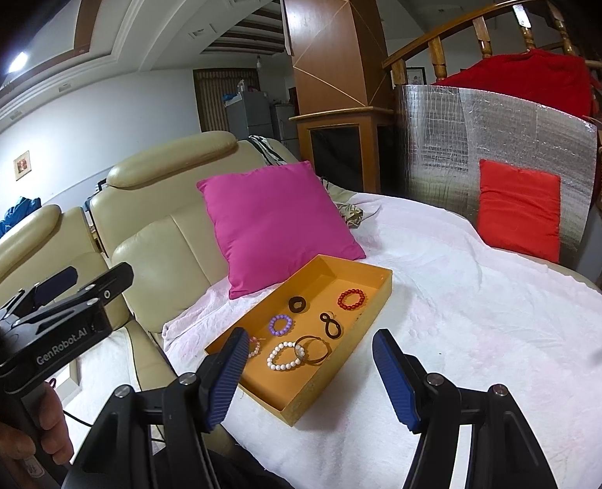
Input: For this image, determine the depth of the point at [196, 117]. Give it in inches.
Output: ~142.4in
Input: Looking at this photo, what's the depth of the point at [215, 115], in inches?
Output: ~152.7in
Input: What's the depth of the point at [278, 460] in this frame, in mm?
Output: ~252mm
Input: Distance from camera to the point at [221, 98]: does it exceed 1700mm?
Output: yep
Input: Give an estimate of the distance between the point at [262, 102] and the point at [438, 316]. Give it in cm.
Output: ~462.8cm
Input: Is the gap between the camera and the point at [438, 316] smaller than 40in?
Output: yep
